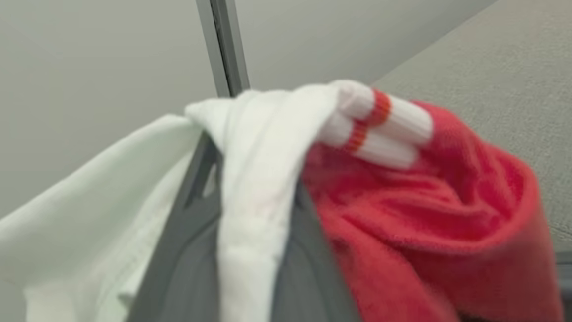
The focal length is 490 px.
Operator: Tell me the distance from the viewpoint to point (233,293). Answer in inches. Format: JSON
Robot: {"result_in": 2.8}
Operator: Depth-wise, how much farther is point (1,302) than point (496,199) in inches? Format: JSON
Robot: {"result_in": 21.2}
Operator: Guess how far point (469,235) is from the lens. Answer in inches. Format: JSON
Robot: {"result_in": 3.7}
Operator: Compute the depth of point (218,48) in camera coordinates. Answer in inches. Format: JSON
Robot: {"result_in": 30.6}
